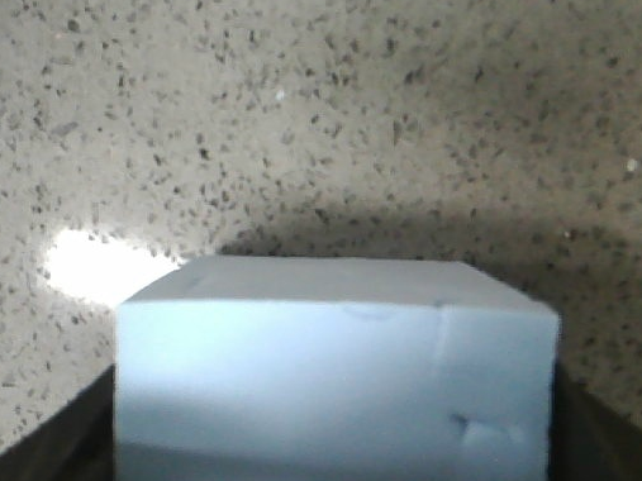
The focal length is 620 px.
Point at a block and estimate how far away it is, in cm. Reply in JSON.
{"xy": [303, 396], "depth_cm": 8.7}
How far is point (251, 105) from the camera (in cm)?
14.9
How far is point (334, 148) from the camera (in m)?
0.147
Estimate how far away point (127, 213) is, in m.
0.152
